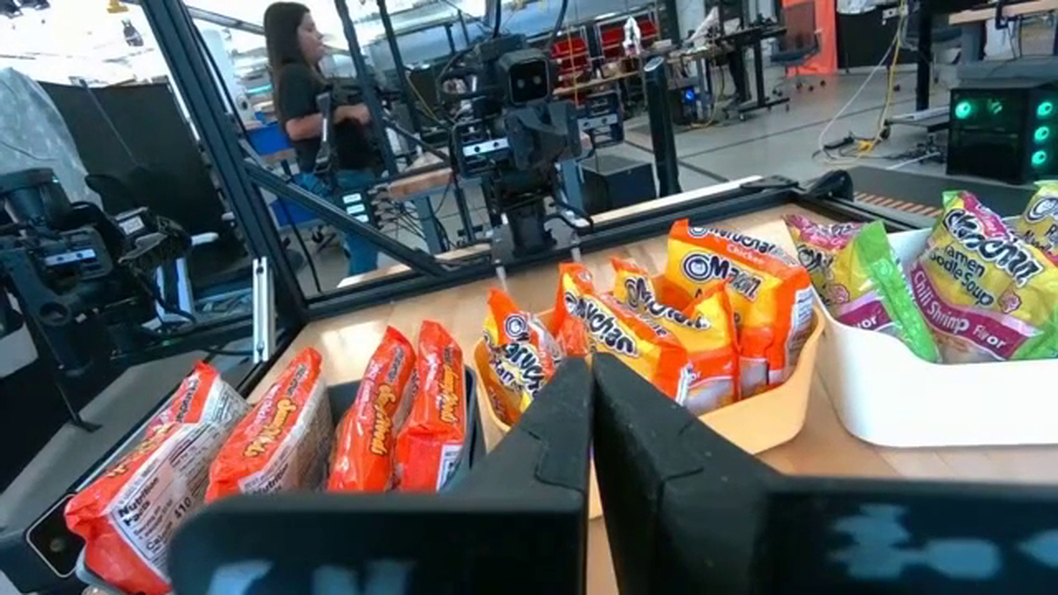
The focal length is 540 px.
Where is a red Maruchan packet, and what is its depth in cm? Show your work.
Position in the image: (432, 437)
Opposite edges: (412, 404), (465, 415)
Apparent size = √((465 - 412)² + (415 - 404)²) = 54 px
Actual size ≈ 3.0 cm
Distance = focal length · actual size / apparent size = 540 · 3.0 / 54 = 30.0 cm
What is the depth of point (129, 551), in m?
0.260
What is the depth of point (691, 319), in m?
0.323
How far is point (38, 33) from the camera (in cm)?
251.7
